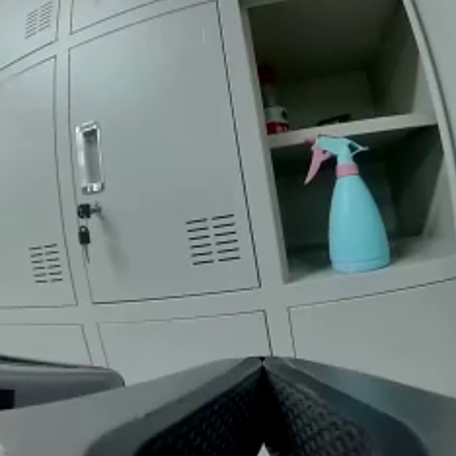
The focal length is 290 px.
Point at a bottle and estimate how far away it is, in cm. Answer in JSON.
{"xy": [357, 234], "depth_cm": 37.1}
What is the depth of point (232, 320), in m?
0.37
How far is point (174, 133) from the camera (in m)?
0.38
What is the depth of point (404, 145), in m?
0.59
